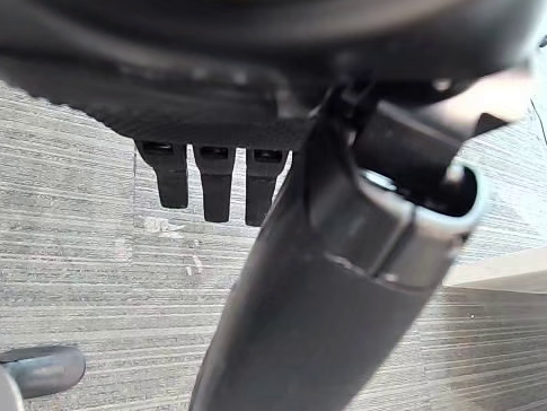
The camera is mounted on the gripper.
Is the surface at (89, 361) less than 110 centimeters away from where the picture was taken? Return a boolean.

true

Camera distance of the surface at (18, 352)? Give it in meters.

0.515 meters

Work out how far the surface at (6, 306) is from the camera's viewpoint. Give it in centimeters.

53.0 centimeters

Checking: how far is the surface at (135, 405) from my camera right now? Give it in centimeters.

56.0 centimeters

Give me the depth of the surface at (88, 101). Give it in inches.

2.4 inches

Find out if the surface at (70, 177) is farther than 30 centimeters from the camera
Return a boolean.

true

